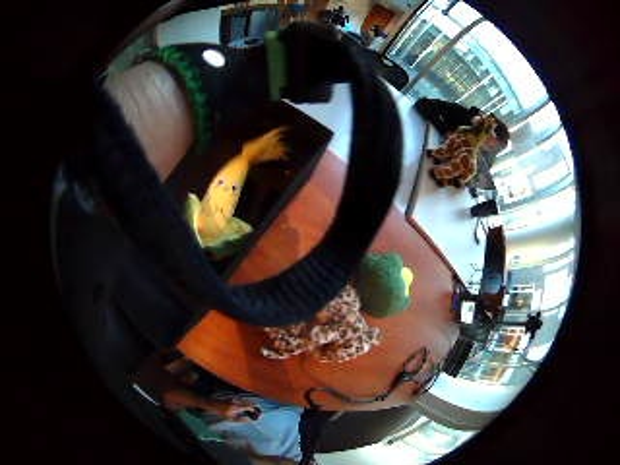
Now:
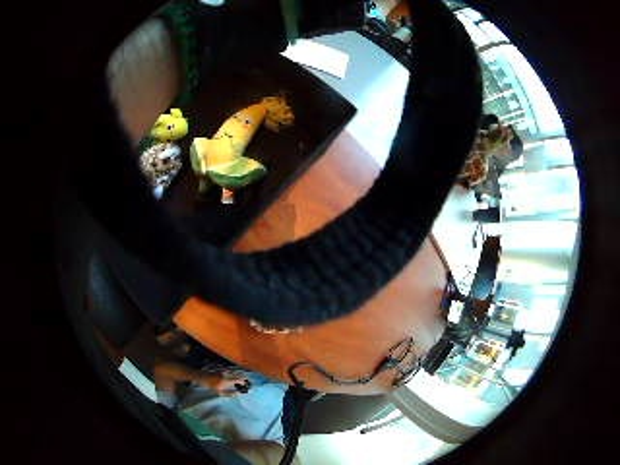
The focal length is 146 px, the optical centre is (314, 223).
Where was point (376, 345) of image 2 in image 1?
[391, 361]
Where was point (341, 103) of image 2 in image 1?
[321, 131]
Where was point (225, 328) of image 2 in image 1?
[234, 357]
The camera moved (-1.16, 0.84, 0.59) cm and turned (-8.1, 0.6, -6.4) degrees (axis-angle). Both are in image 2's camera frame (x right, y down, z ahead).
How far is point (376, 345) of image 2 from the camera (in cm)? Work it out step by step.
In image 1: (391, 361)
Lens distortion: too large to triangulate
Depth ≈ 34.9 cm
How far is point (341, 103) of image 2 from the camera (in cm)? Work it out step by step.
In image 1: (321, 131)
Lens distortion: too large to triangulate
Depth ≈ 17.8 cm
